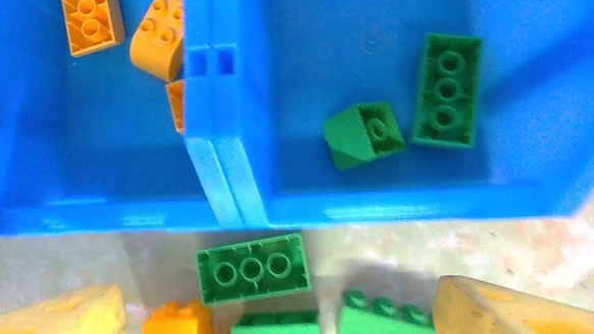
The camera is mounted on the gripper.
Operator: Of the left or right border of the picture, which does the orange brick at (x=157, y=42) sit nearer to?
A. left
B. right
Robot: A
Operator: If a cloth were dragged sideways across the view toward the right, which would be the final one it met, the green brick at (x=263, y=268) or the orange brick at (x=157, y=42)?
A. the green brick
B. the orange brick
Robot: A
